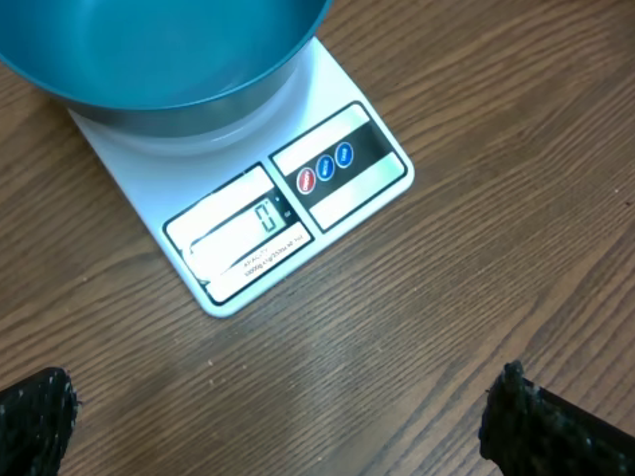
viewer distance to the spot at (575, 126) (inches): 12.3
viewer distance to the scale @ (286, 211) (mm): 250
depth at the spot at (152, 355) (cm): 23.8
